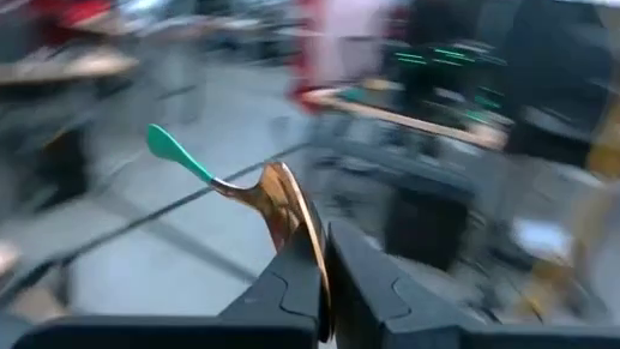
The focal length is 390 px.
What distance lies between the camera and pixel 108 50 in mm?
3200

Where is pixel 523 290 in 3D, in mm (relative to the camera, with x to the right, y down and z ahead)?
(1274, 697, 2413)

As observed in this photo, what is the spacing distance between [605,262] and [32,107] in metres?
4.141

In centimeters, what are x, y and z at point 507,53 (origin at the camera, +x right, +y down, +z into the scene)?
(114.5, -70.5, 231.5)

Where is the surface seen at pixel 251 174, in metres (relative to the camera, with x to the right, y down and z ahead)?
(-0.531, -0.001, 3.455)

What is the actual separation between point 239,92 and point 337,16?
2.581 m

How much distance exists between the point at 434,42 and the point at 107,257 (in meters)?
2.394

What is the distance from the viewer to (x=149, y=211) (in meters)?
2.642

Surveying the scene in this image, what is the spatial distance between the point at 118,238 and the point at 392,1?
233.6 centimetres

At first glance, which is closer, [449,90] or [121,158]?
[449,90]

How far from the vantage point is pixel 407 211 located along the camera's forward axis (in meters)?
2.470

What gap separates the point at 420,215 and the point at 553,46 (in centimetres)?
117.7

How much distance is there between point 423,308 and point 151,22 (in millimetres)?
3776

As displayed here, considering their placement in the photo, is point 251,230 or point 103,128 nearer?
point 251,230

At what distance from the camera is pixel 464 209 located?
7.555ft

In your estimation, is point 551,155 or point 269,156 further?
point 269,156

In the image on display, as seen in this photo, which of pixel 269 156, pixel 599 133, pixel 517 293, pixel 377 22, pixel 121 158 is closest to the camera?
pixel 599 133

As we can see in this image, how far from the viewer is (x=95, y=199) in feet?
8.836

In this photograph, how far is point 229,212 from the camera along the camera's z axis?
2789 mm

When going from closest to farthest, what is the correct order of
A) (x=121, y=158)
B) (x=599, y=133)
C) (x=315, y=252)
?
(x=315, y=252), (x=599, y=133), (x=121, y=158)

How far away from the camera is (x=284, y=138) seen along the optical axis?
13.685 feet

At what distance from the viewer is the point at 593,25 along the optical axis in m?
2.063

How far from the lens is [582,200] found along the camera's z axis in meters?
3.001
